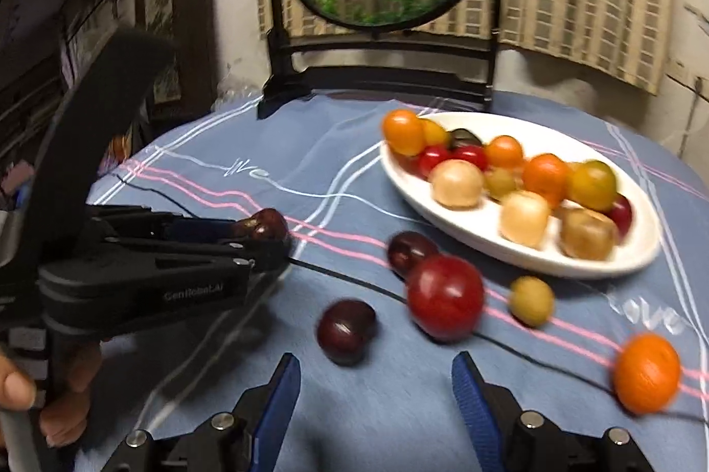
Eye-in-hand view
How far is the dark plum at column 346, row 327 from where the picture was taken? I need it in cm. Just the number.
14.2
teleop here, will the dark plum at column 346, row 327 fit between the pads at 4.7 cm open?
Yes.
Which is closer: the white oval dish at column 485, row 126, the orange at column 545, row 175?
orange
